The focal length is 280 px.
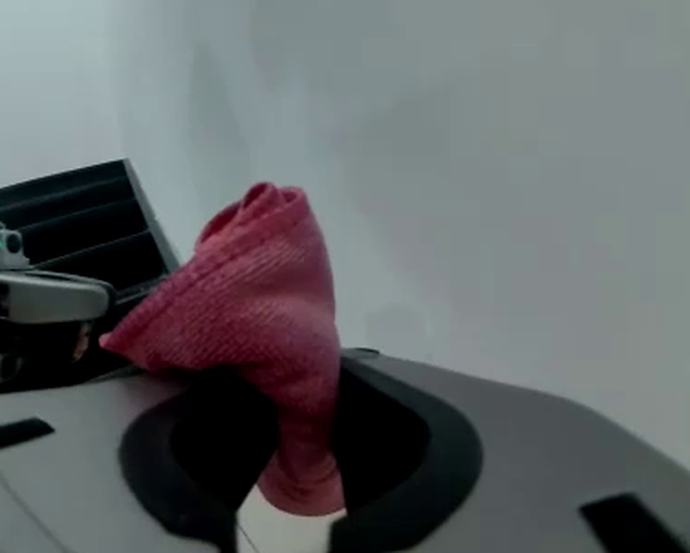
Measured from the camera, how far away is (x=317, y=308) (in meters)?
0.094

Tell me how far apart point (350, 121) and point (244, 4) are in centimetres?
14.8

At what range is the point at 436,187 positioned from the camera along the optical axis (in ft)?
0.416

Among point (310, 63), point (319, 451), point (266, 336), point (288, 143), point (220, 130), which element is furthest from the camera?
point (220, 130)

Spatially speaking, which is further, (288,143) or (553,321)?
(288,143)

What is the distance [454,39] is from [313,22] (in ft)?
0.293

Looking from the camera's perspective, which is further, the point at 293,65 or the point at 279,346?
the point at 293,65

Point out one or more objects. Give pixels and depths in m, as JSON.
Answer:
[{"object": "cloth", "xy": [251, 297], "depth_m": 0.079}]

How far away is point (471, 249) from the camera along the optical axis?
5.10 inches

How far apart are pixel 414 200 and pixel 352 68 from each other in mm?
79

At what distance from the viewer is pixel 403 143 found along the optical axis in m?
0.126

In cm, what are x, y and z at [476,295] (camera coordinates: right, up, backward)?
(6.6, -1.1, -13.9)

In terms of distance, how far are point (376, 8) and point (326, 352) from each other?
15.3 cm

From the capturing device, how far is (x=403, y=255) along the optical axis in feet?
0.525

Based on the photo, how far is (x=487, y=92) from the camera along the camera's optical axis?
3.53 inches

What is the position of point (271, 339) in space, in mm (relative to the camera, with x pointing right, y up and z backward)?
(-21, -19, -80)

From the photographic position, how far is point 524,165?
9.6 centimetres

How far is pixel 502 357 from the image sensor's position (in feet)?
0.471
